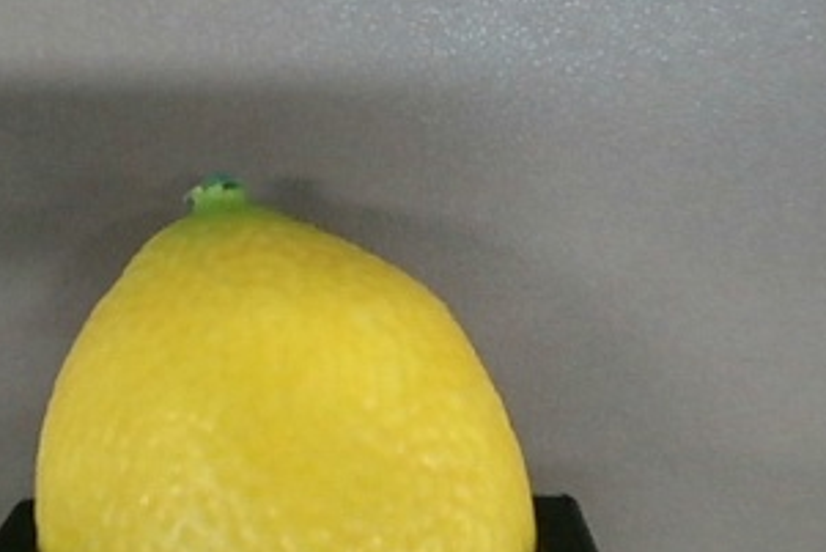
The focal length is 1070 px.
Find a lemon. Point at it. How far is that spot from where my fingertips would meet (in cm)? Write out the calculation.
Where the fingertips would meet: at (299, 536), depth ≈ 16.4 cm
Lemon: at (286, 501), depth ≈ 11.9 cm
Ahead = object depth - fingertip depth = 11.9 - 16.4 = -4.5 cm
Right of the fingertips ≈ 0.2 cm
Down from the fingertips ≈ -2.0 cm
Total distance = sqrt(ahead^2 + right^2 + down^2) = sqrt((-4.5)^2 + 0.2^2 + (-2.0)^2) = 4.9 cm
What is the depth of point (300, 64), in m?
0.164
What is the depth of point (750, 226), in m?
0.169
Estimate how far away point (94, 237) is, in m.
0.165
